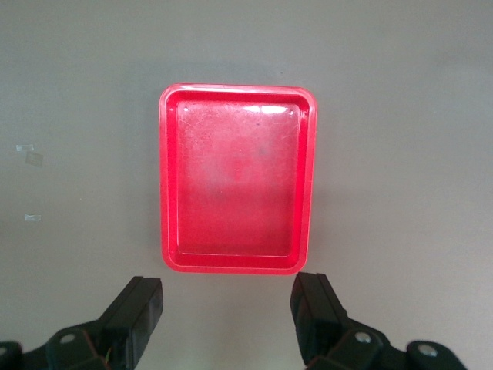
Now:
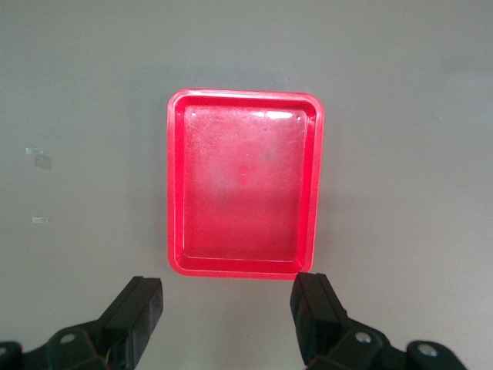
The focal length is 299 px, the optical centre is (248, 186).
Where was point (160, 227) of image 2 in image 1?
[154, 224]
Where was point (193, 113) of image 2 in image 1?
[185, 108]
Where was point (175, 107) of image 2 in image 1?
[166, 102]
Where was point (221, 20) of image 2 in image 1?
[212, 13]
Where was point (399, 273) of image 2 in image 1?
[393, 266]
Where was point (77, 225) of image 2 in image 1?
[70, 222]
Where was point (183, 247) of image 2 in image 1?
[178, 244]
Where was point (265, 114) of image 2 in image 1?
[258, 108]
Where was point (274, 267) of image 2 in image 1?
[269, 262]
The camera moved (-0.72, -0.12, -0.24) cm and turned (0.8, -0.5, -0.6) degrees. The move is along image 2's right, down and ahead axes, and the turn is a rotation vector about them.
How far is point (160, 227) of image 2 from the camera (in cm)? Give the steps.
Same point in image 1: (154, 224)
Lens distortion: small
Corrected for the turn = (154, 224) rotated by (-0.8, 0.5, 0.6) degrees = (156, 227)
Disparity in x = 156 - 160 = -4 px, too small to triangulate
Estimated depth ≈ 56.4 cm
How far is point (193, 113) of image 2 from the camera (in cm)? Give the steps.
Same point in image 1: (185, 108)
Lens distortion: small
Corrected for the turn = (185, 108) rotated by (-0.8, 0.5, 0.6) degrees = (189, 112)
Disparity in x = 189 - 193 = -4 px, too small to triangulate
Estimated depth ≈ 52.8 cm
